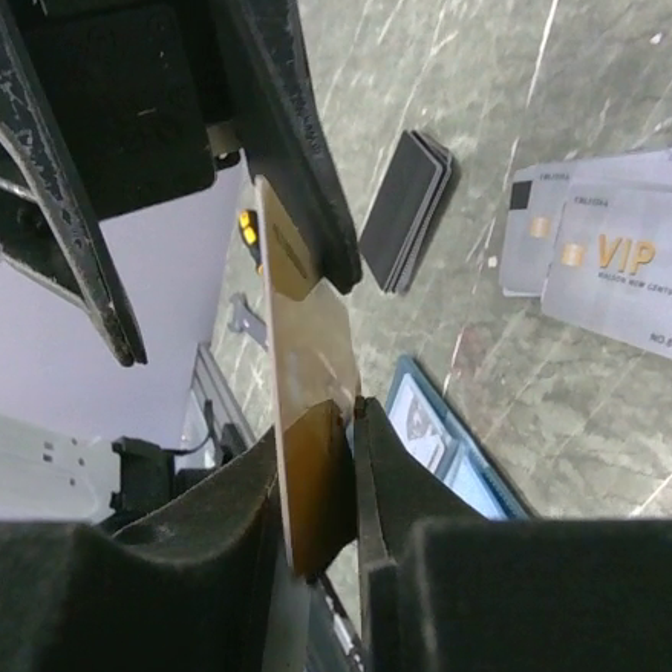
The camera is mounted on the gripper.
Right now, the orange-gold card @ (323,403) is 3.5 cm from the gripper tips.
